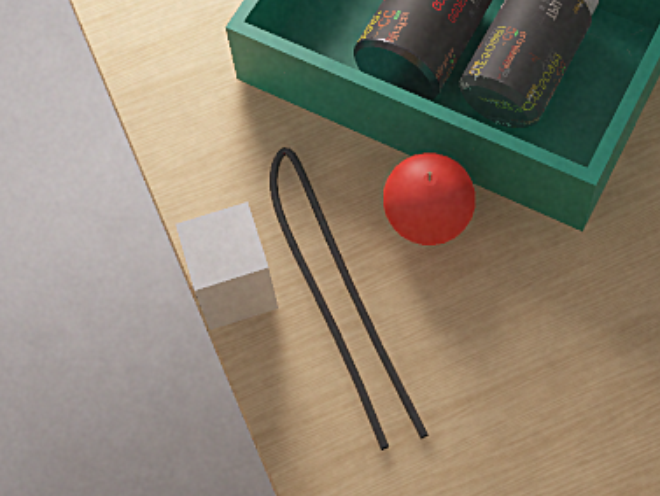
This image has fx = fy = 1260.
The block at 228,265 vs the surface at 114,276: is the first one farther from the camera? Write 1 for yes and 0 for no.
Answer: 0
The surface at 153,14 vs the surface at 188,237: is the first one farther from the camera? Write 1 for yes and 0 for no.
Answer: 1
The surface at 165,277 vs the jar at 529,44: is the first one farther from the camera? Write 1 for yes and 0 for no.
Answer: 1
